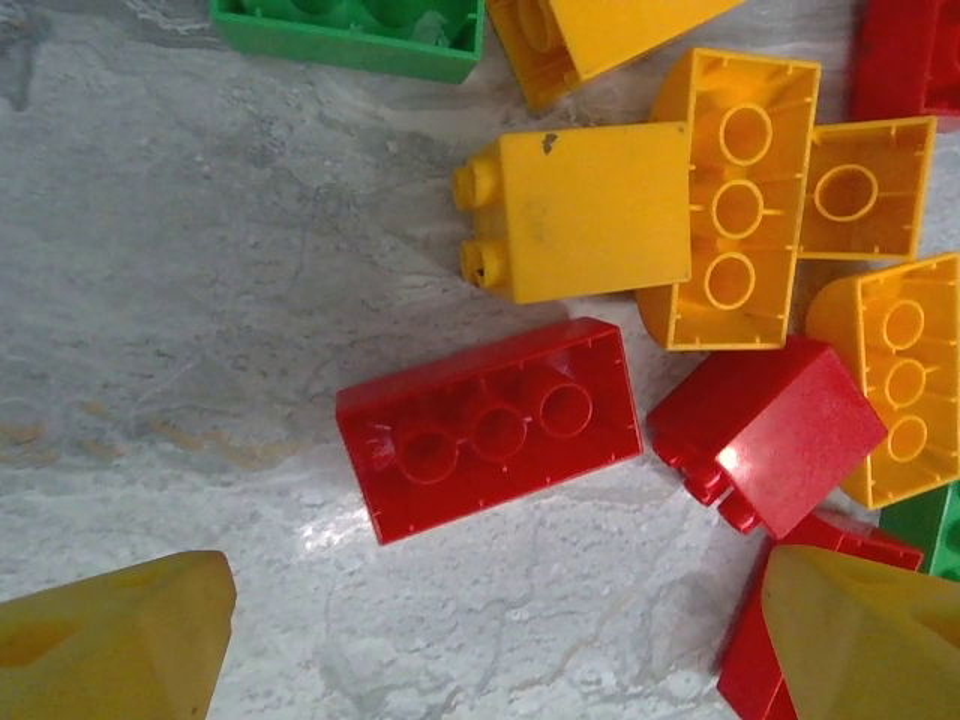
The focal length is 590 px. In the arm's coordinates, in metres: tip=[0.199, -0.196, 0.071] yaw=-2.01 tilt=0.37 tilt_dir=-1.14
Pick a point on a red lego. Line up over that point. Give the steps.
Red lego: pixel (455, 435)
Where the gripper would land: (454, 492)
Offset right in the picture ~ 0.001 m
Offset up in the picture ~ 0.012 m
Picture right, in the arm's axes = (cos(yaw), sin(yaw)) = (cos(-2.01), sin(-2.01)) = (-0.425, -0.905)
Picture up, in the arm's axes = (-sin(yaw), cos(yaw)) = (0.905, -0.425)
Move = offset right * picture right + offset up * picture up = 0.001 * (-0.425, -0.905) + 0.012 * (0.905, -0.425) = (0.010, -0.006) m
Goal = tip + move = (0.199, -0.196) + (0.010, -0.006) = (0.209, -0.202) m
Length of the move = sqrt(0.010**2 + (-0.006)**2) = 0.012 m
Lined up already (within 0.02 m)? 0.012 < 0.02, so yes
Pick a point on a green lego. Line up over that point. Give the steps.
Green lego: pixel (417, 38)
Where the gripper would land: (454, 492)
Offset right in the picture ~ -0.004 m
Offset up in the picture ~ 0.094 m
Picture right, in the arm's axes = (cos(yaw), sin(yaw)) = (cos(-2.01), sin(-2.01)) = (-0.425, -0.905)
Picture up, in the arm's axes = (-sin(yaw), cos(yaw)) = (0.905, -0.425)
Move = offset right * picture right + offset up * picture up = -0.004 * (-0.425, -0.905) + 0.094 * (0.905, -0.425) = (0.087, -0.036) m
Goal = tip + move = (0.199, -0.196) + (0.087, -0.036) = (0.286, -0.232) m
Length of the move = sqrt(0.087**2 + (-0.036)**2) = 0.094 m
Lined up already (within 0.02 m)? 0.094 >= 0.02, so no
